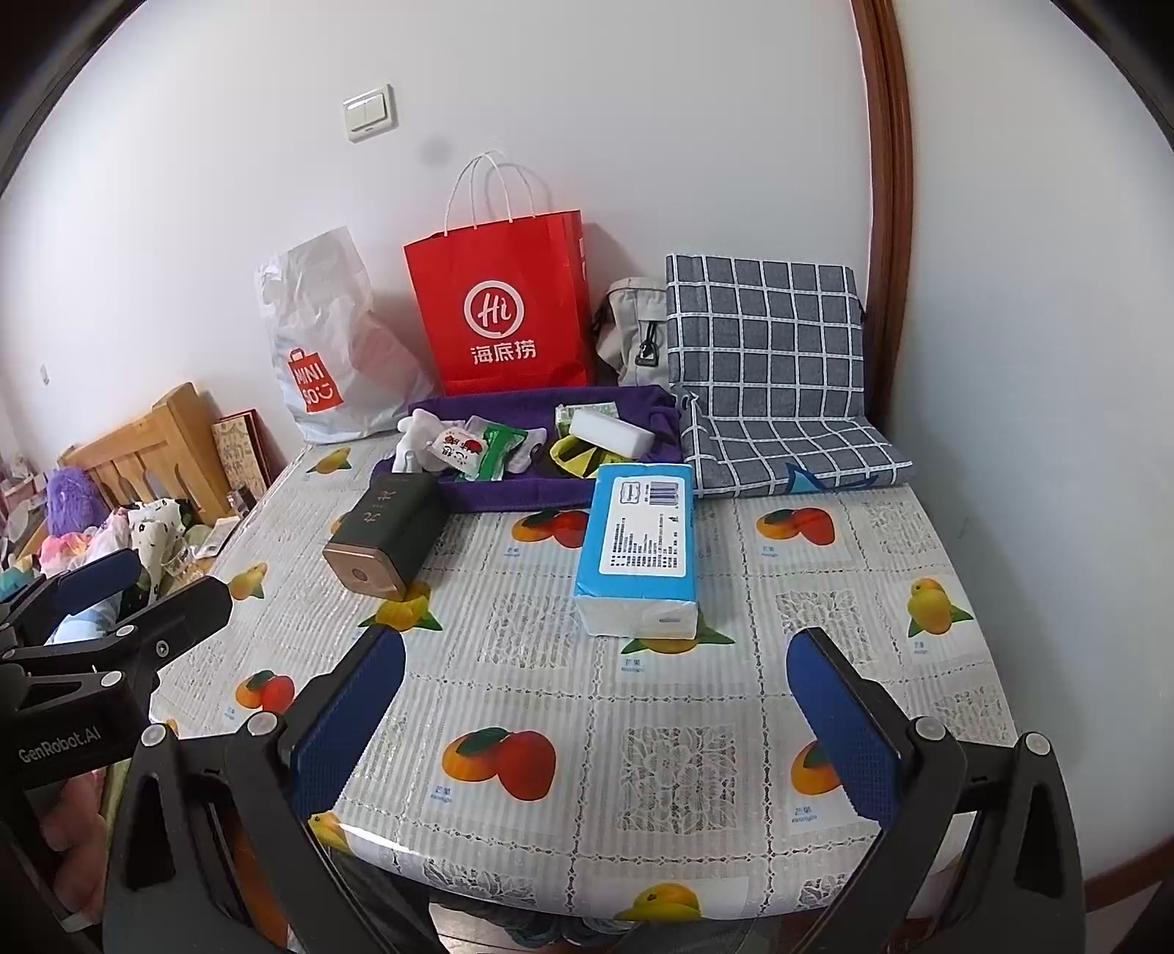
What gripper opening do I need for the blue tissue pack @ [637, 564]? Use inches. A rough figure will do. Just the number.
3
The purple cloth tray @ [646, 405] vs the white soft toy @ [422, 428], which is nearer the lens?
white soft toy
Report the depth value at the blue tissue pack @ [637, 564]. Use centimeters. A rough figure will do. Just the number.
33
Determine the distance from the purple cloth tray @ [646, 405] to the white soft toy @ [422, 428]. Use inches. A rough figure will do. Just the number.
11
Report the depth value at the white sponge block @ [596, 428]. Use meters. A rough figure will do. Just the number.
0.47
